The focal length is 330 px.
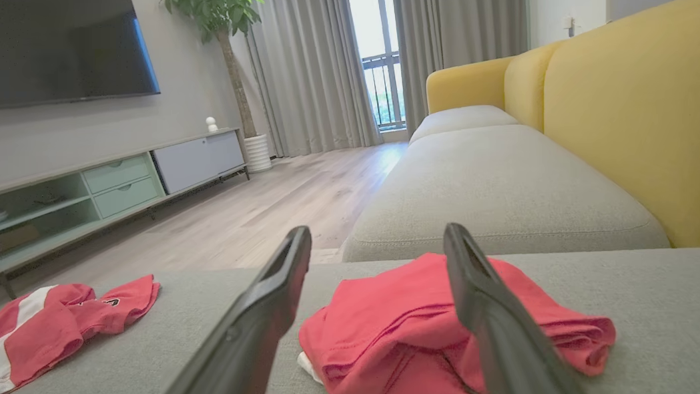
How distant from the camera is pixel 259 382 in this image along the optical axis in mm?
71

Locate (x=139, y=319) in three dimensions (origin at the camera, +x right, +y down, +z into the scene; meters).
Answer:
(-0.259, 0.151, 0.413)

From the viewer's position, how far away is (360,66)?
3.61 meters

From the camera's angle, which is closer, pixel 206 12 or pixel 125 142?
pixel 125 142

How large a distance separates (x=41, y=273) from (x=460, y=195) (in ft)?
7.43

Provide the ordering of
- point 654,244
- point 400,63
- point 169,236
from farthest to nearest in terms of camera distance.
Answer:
point 400,63 > point 169,236 > point 654,244

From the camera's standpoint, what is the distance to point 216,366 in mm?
64

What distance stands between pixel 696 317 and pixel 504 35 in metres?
3.52

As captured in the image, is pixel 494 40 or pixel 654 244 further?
pixel 494 40

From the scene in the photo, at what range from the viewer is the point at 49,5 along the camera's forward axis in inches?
78.80

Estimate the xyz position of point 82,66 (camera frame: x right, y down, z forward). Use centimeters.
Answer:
(-169.0, -82.5, 215.9)

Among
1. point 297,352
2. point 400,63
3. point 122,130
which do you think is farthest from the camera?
point 400,63

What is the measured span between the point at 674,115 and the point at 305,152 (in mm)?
3820

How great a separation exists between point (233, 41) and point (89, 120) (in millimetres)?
1853

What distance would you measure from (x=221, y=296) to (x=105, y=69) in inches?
101.07

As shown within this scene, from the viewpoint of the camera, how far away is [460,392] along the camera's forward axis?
185mm

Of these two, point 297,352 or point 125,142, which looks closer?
point 297,352

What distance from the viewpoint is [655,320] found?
241mm

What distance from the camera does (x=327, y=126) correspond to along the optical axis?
12.918 feet

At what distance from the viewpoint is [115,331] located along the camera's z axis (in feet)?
1.26

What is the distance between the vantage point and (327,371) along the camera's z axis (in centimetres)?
21.4

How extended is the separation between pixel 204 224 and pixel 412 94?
2.49 m

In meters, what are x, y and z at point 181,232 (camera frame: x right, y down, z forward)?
(-0.996, 0.214, 2.007)
